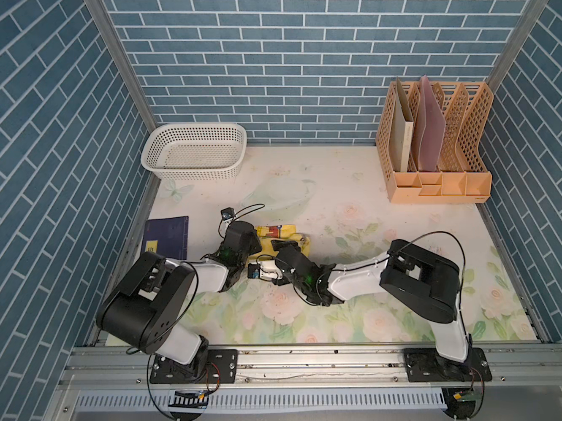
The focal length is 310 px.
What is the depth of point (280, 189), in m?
1.102
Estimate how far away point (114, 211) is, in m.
0.946
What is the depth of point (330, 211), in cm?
103.4
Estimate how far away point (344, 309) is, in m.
0.844
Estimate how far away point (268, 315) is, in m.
0.832
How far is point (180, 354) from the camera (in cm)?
59.2
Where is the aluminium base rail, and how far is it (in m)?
(258, 366), 0.764 m
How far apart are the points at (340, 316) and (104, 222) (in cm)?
72.4
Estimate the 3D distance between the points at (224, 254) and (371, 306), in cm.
42.4
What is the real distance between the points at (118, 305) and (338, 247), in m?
0.637
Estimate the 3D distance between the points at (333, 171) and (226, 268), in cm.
59.3
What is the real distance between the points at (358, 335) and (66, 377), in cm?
71.4
